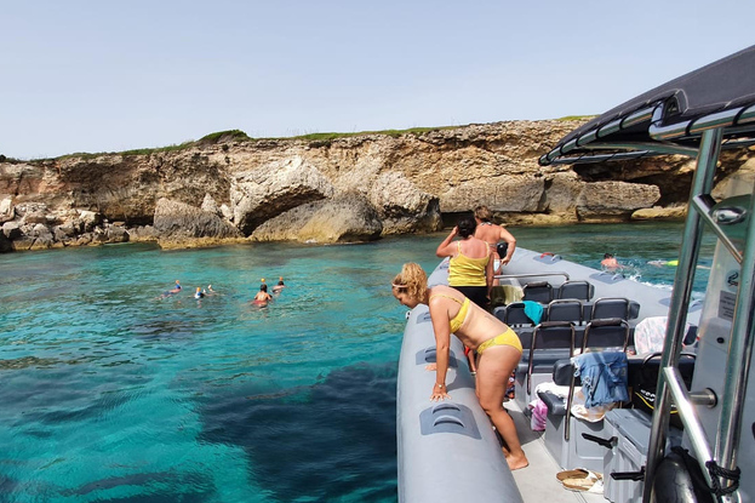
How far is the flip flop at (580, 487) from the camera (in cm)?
326.6
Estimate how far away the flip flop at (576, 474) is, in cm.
337.4
